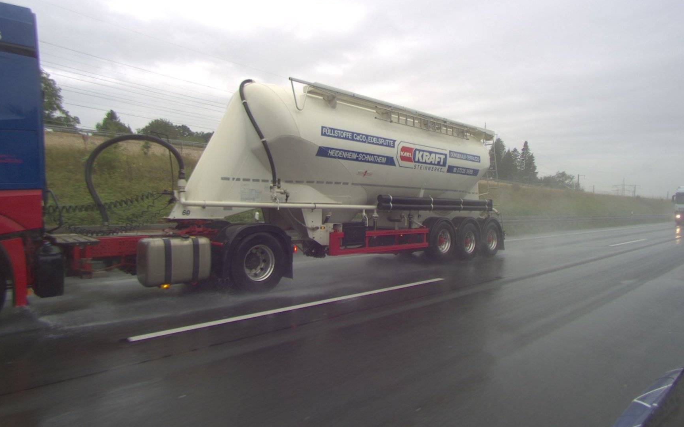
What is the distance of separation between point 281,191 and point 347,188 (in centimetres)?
141

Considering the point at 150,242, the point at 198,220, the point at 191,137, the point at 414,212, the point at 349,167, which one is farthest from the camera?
the point at 414,212

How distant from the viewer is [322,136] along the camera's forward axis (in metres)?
7.49

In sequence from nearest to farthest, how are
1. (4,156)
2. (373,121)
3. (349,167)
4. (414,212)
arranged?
(4,156) → (349,167) → (373,121) → (414,212)

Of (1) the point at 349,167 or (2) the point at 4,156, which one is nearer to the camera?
(2) the point at 4,156

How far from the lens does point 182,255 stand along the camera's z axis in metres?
6.05

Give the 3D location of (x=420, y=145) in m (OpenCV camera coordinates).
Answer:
(1.91, -1.59, 9.54)

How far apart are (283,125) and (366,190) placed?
2348mm

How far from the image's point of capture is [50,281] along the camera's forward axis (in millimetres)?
4650

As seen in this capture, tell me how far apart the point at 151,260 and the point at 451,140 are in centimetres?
786

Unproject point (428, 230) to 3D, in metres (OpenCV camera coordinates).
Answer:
(2.12, 0.40, 9.76)

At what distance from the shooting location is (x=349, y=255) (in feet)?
32.2

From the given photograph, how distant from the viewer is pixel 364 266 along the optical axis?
8.31 meters

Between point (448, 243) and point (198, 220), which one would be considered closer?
point (198, 220)

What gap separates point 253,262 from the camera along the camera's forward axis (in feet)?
21.9

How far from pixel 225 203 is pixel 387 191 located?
3.87m

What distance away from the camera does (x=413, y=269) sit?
9131mm

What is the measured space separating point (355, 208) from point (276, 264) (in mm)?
2357

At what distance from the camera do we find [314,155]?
7.62 m

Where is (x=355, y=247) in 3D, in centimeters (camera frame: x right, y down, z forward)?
(26, 67, 808)

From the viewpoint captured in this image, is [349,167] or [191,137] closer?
[191,137]

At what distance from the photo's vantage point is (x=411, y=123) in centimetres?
972

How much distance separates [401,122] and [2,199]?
726cm
